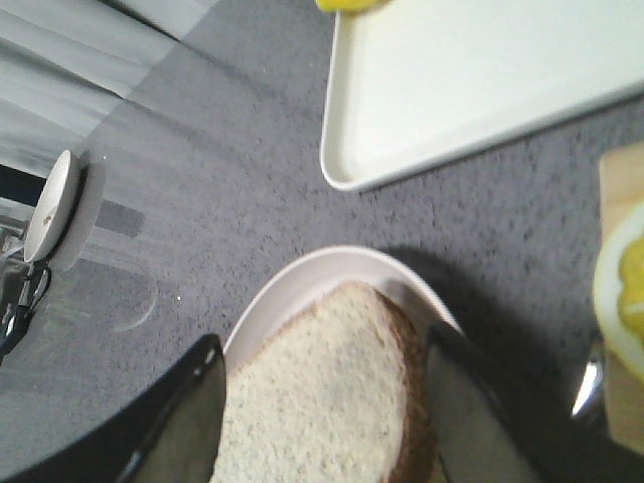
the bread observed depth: 18.1 centimeters
